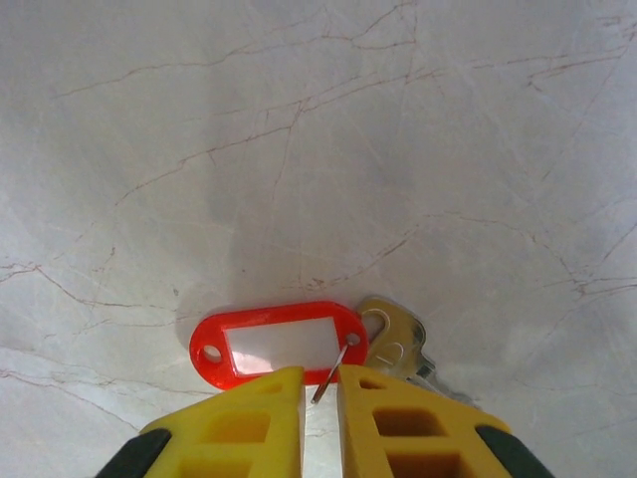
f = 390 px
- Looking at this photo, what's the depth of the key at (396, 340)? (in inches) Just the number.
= 4.0
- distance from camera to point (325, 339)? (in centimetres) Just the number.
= 10.1
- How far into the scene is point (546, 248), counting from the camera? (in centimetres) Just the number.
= 9.4
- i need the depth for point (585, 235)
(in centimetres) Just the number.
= 9.3
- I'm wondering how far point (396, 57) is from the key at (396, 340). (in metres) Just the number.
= 0.068
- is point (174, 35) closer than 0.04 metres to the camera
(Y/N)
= N
